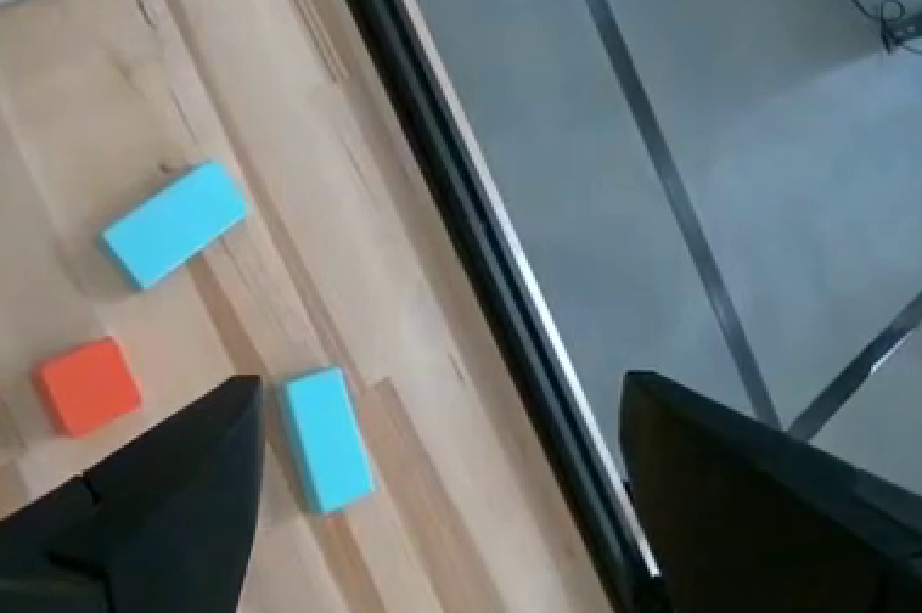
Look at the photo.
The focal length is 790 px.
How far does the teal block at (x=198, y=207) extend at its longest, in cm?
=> It measures roughly 6.4 centimetres.
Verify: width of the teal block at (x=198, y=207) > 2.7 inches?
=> no
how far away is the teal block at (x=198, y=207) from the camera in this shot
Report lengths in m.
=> The camera is 0.344 metres from the teal block at (x=198, y=207).
